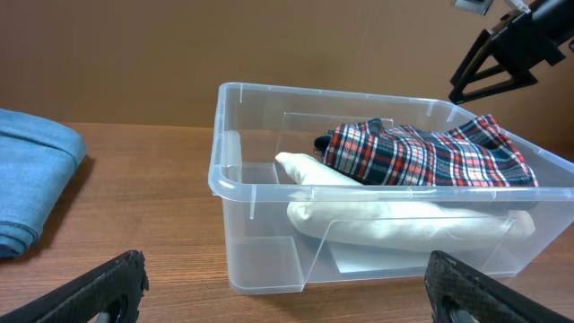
Taking x to grow rightward, would the offset dx = x_object - x_centre for the cream roll at pixel [395, 220] be negative or positive?
Answer: Positive
For the part of the plaid cloth at pixel [421, 152] to be kept by the crop, which half of the frame should be trimmed off, right or left?
Answer: Left
If the camera had to face away from the plaid cloth at pixel [421, 152], which way would it rotate, left or right?
Answer: Left
